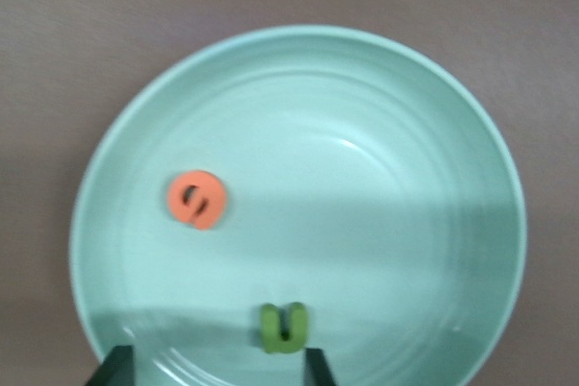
In the image seen by the wrist camera, must the arm shift upward or downward to aim at the green plate at (433, 176)? Answer: up
How far is it, along the gripper's heading, from the fingertips to the green plate at (433, 176)? (in mm) Roughly is fine. Number only. Answer: 29
For alignment with the green plate at (433, 176), would you move the gripper left or right? Answer: right
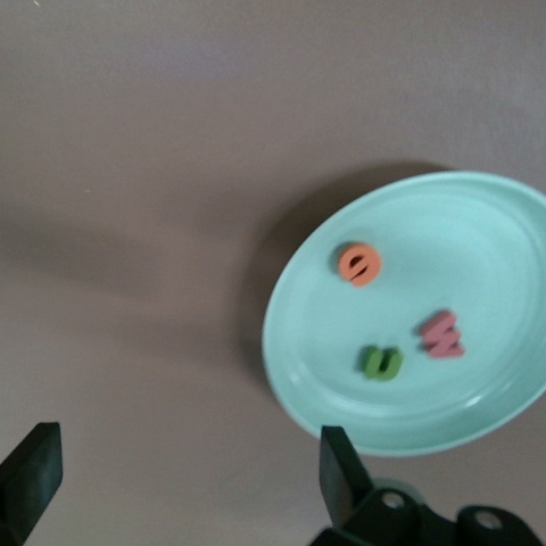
How far is it, along the gripper's heading, from the fingertips to the green plate at (494, 411)? (in mm) Roughly is fine. Number only. Answer: 129
For alignment with the green plate at (494, 411), would you move the gripper left or right? Answer: right
